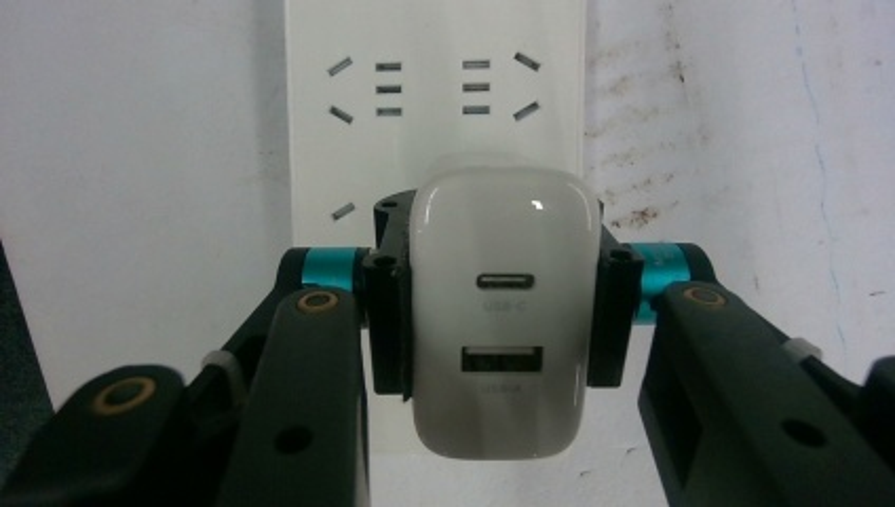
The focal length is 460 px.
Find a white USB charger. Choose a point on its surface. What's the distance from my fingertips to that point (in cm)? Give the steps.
Where the fingertips would meet: at (483, 279), depth ≈ 11.2 cm
White USB charger: at (503, 317), depth ≈ 8.3 cm
Forward = object depth - fingertip depth = 8.3 - 11.2 = -2.9 cm
Right of the fingertips ≈ 0.1 cm
Down from the fingertips ≈ 0.5 cm
Straight-line distance = √(forward² + right² + down²) = √((-2.9)² + 0.1² + 0.5²) = 2.9 cm
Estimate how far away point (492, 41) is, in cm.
12.9
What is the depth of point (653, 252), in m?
0.085
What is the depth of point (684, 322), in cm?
6.8
